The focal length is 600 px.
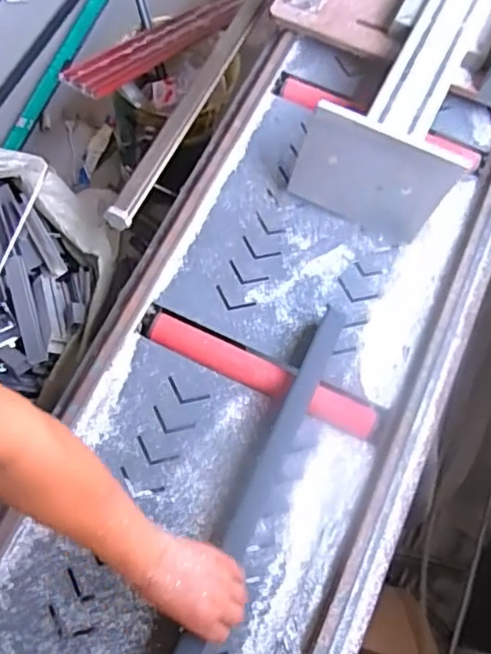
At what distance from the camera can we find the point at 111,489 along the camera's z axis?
462mm

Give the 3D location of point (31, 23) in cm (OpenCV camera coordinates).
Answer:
(-68.3, -92.9, 192.6)

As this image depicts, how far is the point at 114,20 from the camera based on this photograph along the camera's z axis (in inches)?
74.17

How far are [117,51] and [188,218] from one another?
0.642m

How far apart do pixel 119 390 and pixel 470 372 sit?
110.7cm

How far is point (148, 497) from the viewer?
2.223ft

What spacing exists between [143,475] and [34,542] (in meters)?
0.147

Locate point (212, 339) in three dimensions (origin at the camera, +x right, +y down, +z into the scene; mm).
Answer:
(-49, 21, 786)

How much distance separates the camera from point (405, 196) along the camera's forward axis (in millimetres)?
804

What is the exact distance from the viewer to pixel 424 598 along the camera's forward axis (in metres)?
1.326

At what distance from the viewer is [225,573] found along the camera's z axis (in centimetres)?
58.4

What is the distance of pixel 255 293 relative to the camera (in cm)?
82.2

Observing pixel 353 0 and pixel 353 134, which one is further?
pixel 353 0

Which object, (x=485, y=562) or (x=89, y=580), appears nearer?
(x=89, y=580)

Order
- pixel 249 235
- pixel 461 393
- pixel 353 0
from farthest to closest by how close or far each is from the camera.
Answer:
pixel 461 393 → pixel 353 0 → pixel 249 235

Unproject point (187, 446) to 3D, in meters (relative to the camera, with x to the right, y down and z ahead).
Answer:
(-0.075, 0.148, 0.719)

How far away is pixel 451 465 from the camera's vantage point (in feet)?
4.923

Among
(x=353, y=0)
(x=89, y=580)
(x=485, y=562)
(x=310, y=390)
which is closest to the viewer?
(x=89, y=580)

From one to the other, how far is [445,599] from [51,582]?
1034 millimetres

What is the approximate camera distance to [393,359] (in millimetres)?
820

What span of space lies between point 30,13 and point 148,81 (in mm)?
819

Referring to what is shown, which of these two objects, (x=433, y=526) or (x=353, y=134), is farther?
(x=433, y=526)

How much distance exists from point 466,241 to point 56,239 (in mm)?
582
